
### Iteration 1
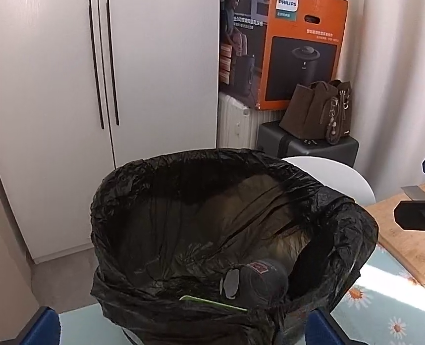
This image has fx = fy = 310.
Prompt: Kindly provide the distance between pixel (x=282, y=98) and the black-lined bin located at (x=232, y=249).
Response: 94.0 centimetres

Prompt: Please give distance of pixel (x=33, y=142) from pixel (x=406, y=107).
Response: 145.1 centimetres


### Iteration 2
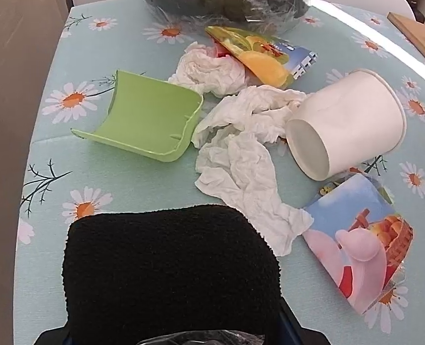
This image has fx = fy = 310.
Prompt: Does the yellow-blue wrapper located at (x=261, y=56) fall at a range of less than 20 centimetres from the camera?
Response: No

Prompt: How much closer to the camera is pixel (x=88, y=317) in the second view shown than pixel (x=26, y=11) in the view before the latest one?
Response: 74.2 centimetres

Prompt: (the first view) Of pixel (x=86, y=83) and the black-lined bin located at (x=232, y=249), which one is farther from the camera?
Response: Pixel (x=86, y=83)

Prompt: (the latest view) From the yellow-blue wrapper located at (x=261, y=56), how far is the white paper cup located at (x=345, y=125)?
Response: 9.7 centimetres

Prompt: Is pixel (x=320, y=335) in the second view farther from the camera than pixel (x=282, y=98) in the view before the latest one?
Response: No

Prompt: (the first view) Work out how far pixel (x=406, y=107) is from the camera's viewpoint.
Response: 99.3 centimetres

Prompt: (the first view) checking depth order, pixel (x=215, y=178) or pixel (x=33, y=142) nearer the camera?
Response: Pixel (x=215, y=178)

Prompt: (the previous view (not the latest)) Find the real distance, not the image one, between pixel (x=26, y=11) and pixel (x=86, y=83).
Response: 38.4 centimetres

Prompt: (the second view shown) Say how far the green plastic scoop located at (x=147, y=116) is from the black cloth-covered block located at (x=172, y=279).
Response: 18.7 centimetres

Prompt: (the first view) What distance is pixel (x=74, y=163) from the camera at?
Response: 118.7 centimetres

